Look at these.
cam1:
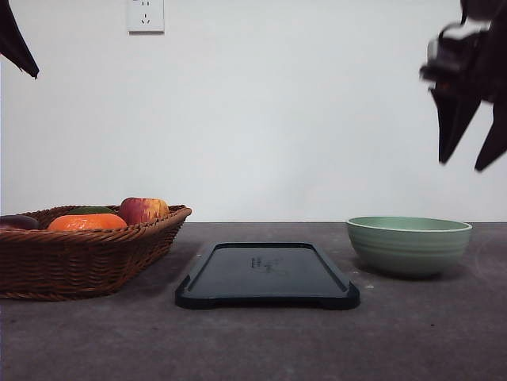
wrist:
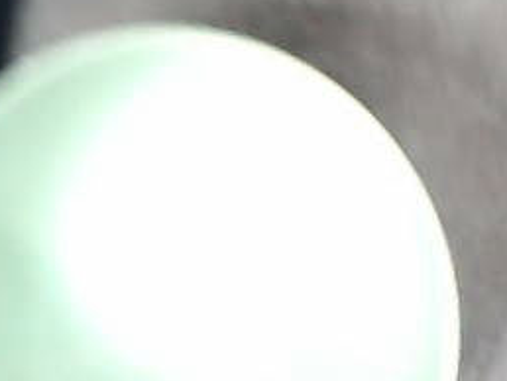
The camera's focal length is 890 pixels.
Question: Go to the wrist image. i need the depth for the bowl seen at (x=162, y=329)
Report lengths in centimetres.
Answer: 26.1 centimetres.

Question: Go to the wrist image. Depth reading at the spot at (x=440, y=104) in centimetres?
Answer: 24.2 centimetres.

